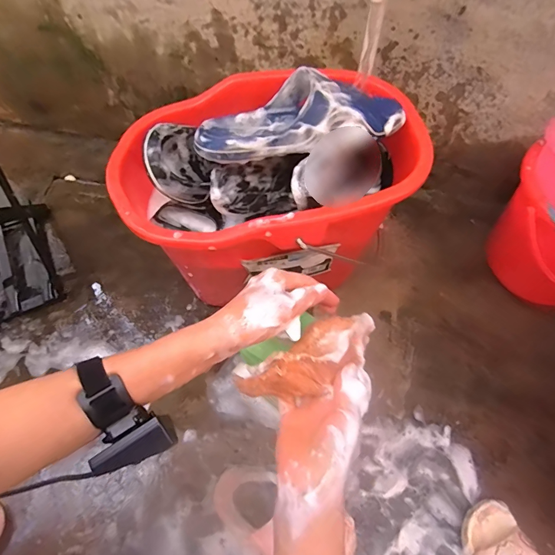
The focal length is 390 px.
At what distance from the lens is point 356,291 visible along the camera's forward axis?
71.6cm

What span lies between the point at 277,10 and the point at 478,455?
2.438 feet

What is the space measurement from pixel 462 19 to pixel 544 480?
0.671 meters

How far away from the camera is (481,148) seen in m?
0.730

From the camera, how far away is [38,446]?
0.310 meters

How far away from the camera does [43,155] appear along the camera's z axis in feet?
3.042

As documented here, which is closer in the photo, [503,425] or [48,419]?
[48,419]

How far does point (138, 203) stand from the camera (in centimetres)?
62.4

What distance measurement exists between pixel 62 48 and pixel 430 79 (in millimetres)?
679

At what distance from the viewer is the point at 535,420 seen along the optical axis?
0.593 m

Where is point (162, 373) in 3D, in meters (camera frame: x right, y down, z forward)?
(-0.102, 0.085, 0.344)

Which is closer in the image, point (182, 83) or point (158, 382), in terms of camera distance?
point (158, 382)

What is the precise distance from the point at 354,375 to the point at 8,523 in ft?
1.704

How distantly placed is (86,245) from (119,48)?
37.7cm

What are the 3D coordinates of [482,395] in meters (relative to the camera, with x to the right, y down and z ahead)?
(0.326, 0.187, 0.620)

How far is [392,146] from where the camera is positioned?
52.0cm

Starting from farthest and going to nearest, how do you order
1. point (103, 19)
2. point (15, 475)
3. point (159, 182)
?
1. point (103, 19)
2. point (159, 182)
3. point (15, 475)

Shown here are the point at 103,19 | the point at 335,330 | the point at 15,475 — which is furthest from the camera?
the point at 103,19

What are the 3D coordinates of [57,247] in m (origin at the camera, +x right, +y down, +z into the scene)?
(-0.446, -0.060, 0.789)

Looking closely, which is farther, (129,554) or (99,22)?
(99,22)

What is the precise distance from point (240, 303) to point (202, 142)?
0.214 meters

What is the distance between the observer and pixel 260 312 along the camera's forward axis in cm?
36.4

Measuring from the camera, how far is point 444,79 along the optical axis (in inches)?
25.21
